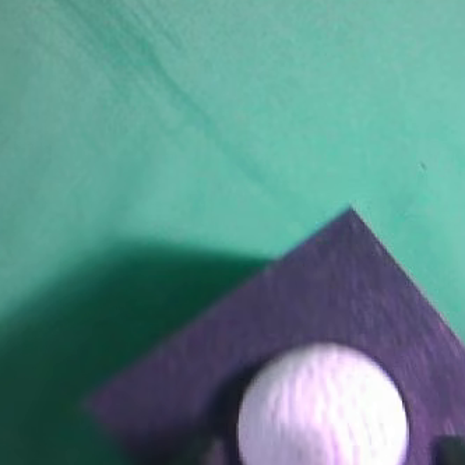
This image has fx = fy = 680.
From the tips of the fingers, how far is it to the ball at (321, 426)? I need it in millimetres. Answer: 22 mm
